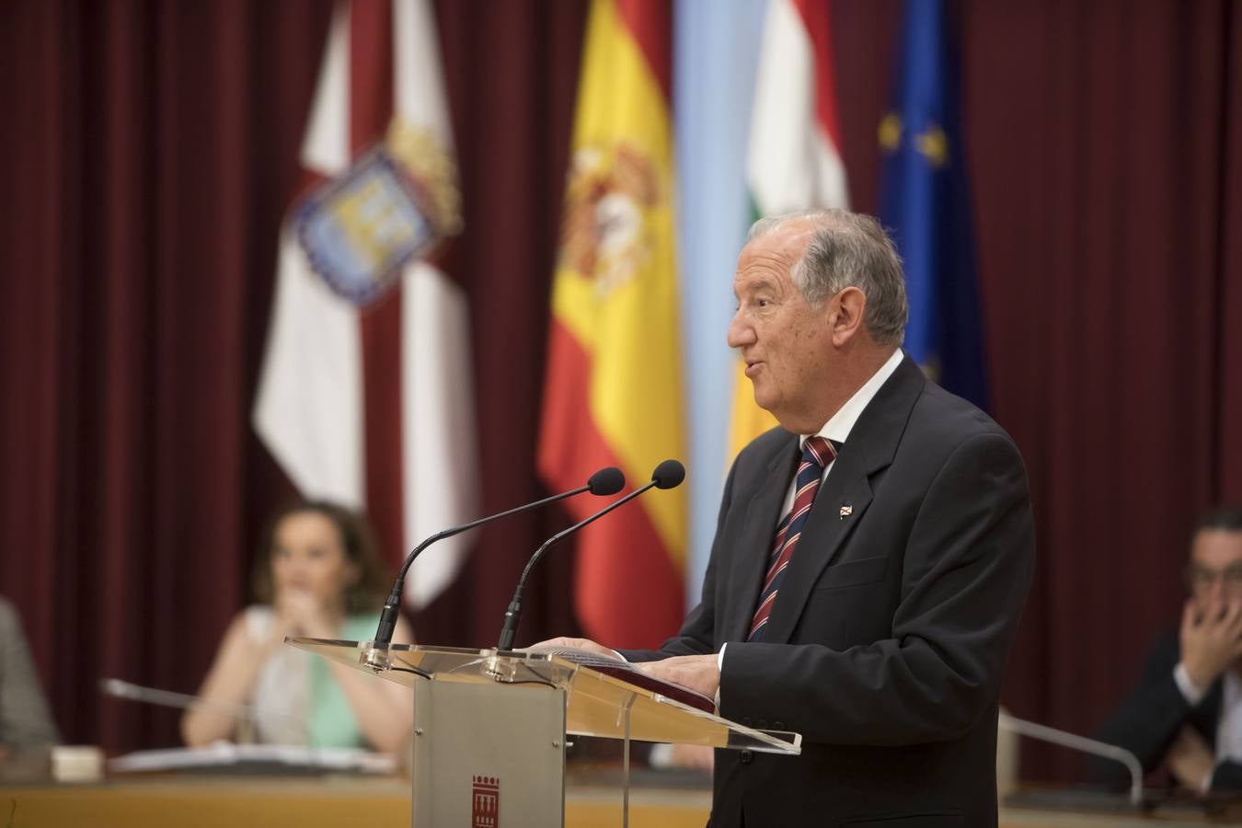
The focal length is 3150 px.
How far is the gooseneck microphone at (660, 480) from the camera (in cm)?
458.6
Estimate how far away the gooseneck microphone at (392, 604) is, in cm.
460.5
